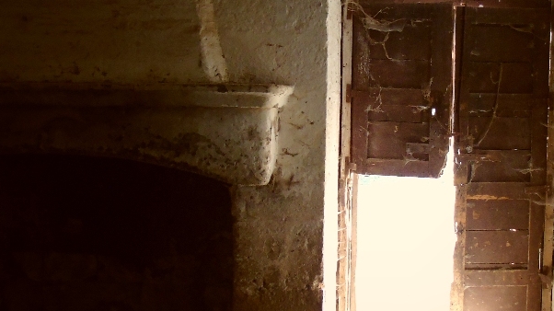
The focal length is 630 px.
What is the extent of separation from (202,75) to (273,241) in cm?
108

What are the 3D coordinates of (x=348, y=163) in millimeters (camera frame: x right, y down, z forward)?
(513, 56, 4478)

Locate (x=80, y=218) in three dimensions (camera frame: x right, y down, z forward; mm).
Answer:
(-1372, 451, 4785)

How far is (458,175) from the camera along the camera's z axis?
4.34 metres

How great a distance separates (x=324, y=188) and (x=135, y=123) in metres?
1.17

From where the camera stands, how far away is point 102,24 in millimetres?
3997

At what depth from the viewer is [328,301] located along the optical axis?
13.1ft

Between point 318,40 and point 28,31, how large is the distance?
175cm

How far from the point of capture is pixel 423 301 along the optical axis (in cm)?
619

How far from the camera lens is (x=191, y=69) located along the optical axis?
12.7 ft

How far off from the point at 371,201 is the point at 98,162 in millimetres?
3898

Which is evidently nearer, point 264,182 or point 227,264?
point 264,182

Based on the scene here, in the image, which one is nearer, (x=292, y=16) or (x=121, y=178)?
(x=292, y=16)

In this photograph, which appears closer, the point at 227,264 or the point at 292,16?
the point at 292,16

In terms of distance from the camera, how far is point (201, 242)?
4.54m

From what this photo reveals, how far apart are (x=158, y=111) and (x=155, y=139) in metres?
0.16

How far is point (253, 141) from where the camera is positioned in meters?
3.72

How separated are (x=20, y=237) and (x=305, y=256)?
7.29 ft

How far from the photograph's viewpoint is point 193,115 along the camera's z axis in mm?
3802

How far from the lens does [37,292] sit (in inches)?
192

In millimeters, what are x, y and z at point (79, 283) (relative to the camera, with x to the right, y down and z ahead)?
(-1382, 919, 4794)
